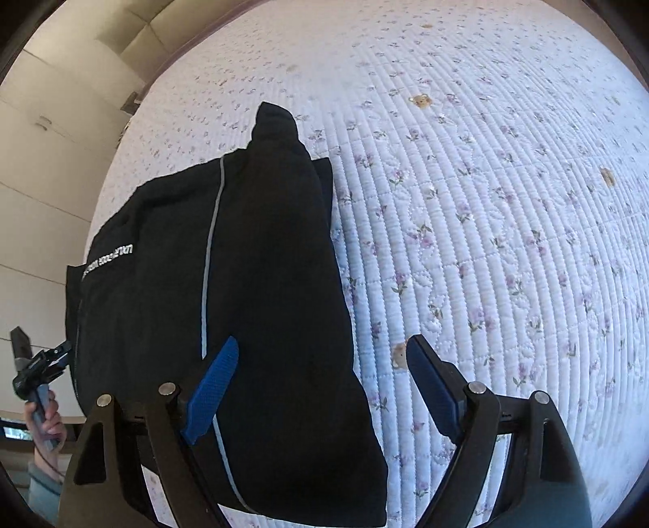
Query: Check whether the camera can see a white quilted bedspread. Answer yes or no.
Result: Yes
